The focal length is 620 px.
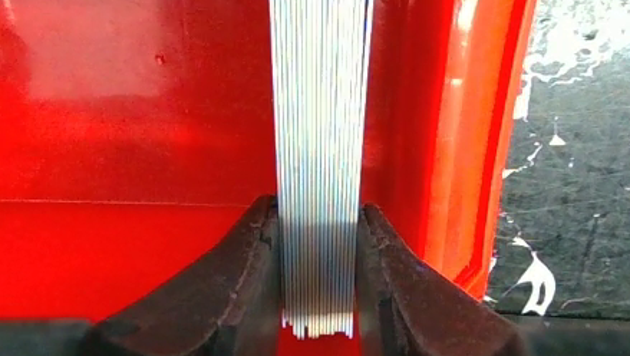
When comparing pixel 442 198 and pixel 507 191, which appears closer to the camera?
pixel 442 198

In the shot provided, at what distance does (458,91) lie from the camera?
114 mm

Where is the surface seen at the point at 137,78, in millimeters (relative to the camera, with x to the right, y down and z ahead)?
(-48, -27, 169)

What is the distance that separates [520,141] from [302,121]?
9.2 cm

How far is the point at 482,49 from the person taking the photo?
0.114 metres

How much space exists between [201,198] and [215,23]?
5.6 centimetres

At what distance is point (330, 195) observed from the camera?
12.0 cm

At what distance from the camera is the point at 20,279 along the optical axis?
0.165 m

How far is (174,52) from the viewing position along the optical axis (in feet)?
0.539

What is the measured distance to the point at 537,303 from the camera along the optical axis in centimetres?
21.6

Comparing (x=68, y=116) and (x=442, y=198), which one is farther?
(x=68, y=116)

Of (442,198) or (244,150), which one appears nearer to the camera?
(442,198)

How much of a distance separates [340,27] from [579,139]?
0.107 m

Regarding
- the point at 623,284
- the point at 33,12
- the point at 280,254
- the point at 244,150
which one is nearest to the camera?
the point at 280,254

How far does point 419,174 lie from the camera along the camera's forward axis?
13.1cm

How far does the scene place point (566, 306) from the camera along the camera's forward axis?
0.710ft

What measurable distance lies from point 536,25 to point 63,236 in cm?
14.3

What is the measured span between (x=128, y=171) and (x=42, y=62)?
0.128 ft

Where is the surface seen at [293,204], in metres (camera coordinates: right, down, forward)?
(-0.004, 0.005, 0.120)

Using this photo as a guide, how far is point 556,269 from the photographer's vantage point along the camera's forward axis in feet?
0.681

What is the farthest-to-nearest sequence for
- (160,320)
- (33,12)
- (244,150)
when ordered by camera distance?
(244,150)
(33,12)
(160,320)

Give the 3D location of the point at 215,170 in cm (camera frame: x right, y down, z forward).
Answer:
(-2.9, -0.3, 18.3)

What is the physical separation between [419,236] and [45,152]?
0.375ft
